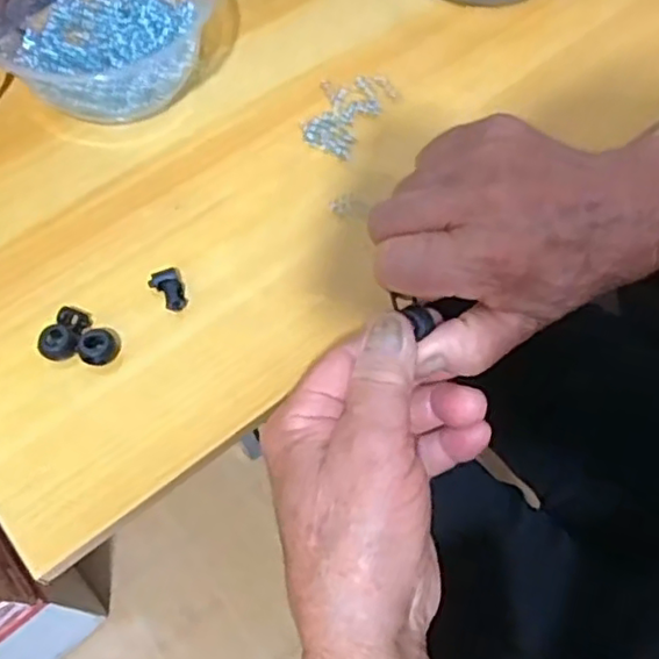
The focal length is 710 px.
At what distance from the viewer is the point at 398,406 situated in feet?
0.826

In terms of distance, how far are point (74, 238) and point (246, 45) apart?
165 mm

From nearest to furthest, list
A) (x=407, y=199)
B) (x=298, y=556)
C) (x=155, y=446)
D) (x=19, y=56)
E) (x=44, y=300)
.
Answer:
(x=298, y=556), (x=407, y=199), (x=155, y=446), (x=44, y=300), (x=19, y=56)

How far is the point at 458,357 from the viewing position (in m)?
0.269

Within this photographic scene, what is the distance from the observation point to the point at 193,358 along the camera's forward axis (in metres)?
0.350

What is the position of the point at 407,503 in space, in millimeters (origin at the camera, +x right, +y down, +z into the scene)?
(26, 59, 238)

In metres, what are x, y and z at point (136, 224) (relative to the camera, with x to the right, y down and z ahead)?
(-0.103, -0.056, 0.379)

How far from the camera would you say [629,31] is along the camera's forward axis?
455mm

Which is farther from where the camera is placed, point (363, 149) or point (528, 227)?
point (363, 149)

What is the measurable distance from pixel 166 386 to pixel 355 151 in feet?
0.560

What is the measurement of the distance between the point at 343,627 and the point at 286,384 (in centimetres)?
14.1

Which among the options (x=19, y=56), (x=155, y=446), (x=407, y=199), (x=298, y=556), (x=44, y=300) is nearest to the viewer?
(x=298, y=556)

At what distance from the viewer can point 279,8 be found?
453 millimetres

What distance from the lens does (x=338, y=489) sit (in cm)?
23.9

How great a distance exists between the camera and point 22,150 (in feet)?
1.307

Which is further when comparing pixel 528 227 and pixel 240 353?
pixel 240 353

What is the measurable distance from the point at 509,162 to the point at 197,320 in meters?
0.173

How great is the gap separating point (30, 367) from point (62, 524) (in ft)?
0.260

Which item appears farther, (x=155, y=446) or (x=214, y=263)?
(x=214, y=263)

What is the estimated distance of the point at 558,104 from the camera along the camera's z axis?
434mm

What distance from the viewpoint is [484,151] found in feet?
0.883

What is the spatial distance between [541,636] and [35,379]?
0.271 metres

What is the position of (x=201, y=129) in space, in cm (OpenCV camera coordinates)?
(-7.4, -11.5, 40.8)
